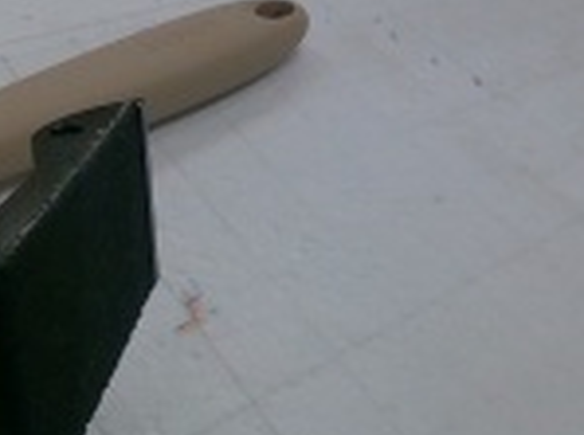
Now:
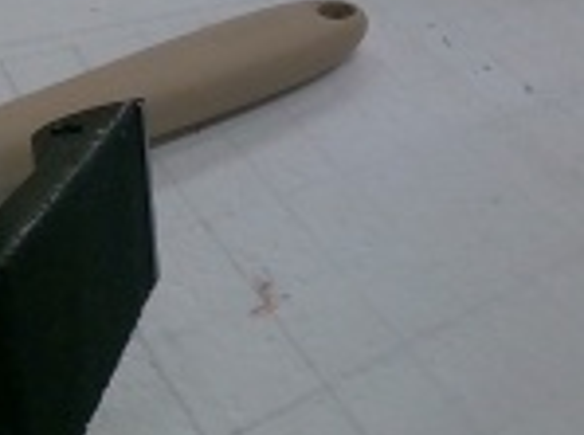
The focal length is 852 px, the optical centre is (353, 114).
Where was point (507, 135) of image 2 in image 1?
[453, 130]
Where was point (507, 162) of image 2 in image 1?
[452, 159]
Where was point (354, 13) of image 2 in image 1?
[293, 12]
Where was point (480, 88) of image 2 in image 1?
[426, 82]
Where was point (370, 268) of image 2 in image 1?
[303, 276]
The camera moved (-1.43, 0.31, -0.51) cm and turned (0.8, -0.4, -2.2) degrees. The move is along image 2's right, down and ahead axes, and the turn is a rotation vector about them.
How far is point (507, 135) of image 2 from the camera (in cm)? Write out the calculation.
Same point in image 1: (453, 130)
Lens distortion: small
With the camera's turn undone = (453, 130) rotated by (-0.8, 0.4, 2.2) degrees = (458, 146)
Disparity in x = 458 - 507 = -49 px
Pixels from centre = 458 - 353 = 105 px
Depth = (focal length * move right - pixels from centre * move ahead) / disparity = (852 * (-1.43) - 105 * (-0.51)) / (-49) = (-1218.36 - (-53.55)) / (-49) = -1164.81 / (-49) = 23.8 cm
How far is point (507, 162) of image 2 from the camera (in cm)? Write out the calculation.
Same point in image 1: (452, 159)
Lens distortion: small
With the camera's turn undone = (452, 159) rotated by (-0.8, 0.4, 2.2) degrees = (456, 175)
Disparity in x = 456 - 507 = -51 px
Pixels from centre = 456 - 353 = 103 px
Depth = (focal length * move right - pixels from centre * move ahead) / disparity = (852 * (-1.43) - 103 * (-0.51)) / (-51) = (-1218.36 - (-52.53)) / (-51) = -1165.83 / (-51) = 22.9 cm
